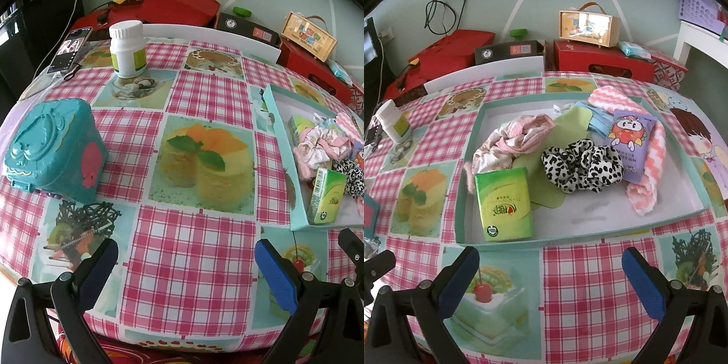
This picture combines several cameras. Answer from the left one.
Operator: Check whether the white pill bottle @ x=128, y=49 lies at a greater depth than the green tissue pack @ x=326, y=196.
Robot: yes
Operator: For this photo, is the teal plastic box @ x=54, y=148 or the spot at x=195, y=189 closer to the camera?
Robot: That's the teal plastic box @ x=54, y=148.
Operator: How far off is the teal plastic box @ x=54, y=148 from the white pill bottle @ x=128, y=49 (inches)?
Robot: Somewhere around 8.2 inches.
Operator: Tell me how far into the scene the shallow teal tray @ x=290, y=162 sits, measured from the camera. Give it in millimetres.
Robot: Roughly 174 millimetres.
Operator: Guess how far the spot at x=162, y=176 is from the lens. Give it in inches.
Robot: The depth is 7.3 inches.
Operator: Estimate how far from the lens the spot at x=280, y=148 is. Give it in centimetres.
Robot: Depth: 20.2 centimetres.
